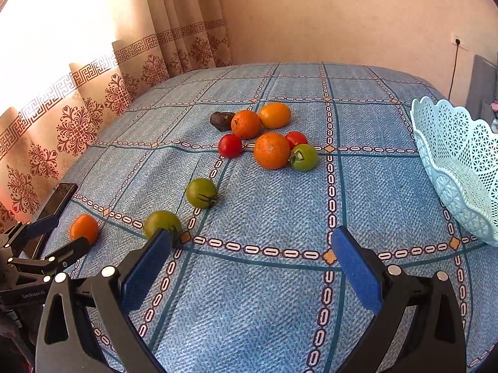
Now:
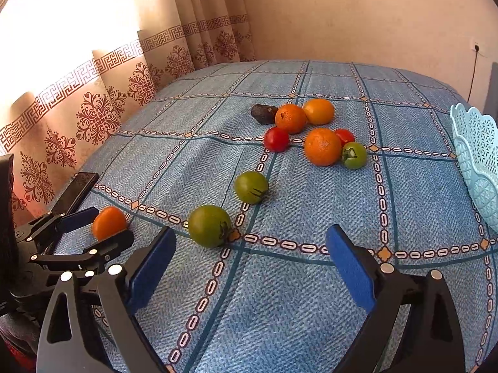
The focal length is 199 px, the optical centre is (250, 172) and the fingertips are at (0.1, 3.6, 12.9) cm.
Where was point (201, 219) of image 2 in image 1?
[154, 223]
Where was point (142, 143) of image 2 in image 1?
[114, 154]
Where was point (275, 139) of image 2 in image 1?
[227, 145]
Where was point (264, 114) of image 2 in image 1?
[221, 122]
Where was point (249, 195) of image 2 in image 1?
[197, 200]
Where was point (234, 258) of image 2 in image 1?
[185, 258]
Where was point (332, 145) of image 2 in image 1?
[278, 149]
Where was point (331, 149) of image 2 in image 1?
[277, 153]
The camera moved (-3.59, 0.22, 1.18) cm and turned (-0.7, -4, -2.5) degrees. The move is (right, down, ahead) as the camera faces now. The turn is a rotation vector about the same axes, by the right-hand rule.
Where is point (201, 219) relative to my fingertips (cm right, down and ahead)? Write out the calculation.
Same point in image 1: (154, 223)
Lens distortion: too large to triangulate
Depth by eye ≈ 14.1 cm
Right of the camera ≈ -3.6 cm
Down from the camera ≈ 3.5 cm
Offset = (right, down, depth) − fingertips = (-3.6, 3.5, 14.1) − (0.1, 3.6, 12.9) = (-3.7, -0.1, 1.2) cm
Between the fingers? maybe
